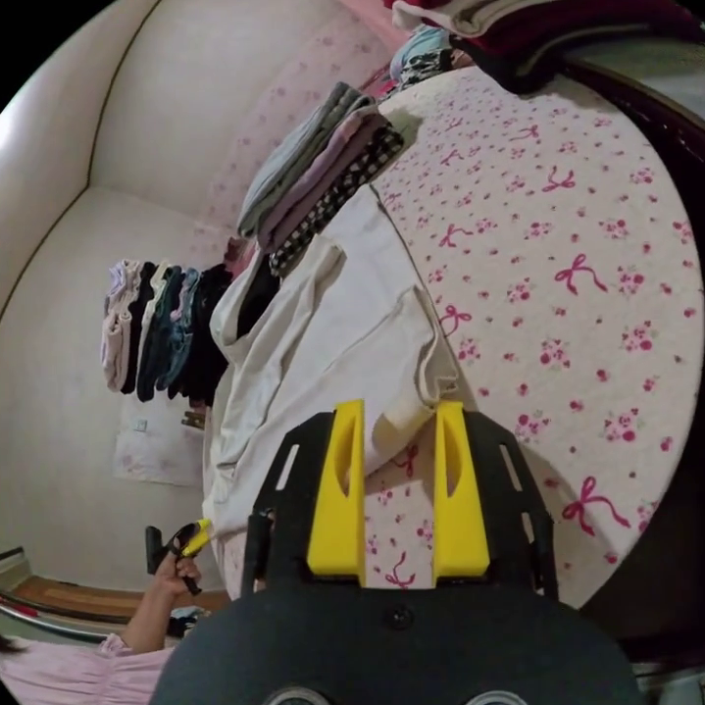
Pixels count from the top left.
pixel [593, 245] camera range (centimetres) ... 14
true distance pixel [562, 240] to pixel [457, 550] (centimetres) ... 22
pixel [312, 284] to pixel [241, 385] dist (centimetres) ... 33
pixel [245, 394] observed depth (centimetres) ... 65
